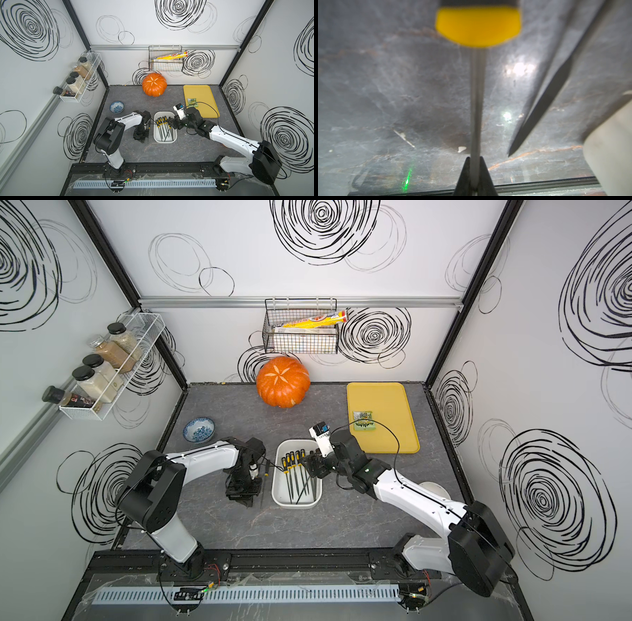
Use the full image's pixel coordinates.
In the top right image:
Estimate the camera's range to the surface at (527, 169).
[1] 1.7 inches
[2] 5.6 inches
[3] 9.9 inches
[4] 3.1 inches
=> [2]
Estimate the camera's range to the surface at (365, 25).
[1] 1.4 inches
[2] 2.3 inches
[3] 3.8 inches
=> [1]
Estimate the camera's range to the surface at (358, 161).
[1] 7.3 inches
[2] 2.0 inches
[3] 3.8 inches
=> [3]
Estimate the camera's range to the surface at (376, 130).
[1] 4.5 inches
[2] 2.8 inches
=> [2]
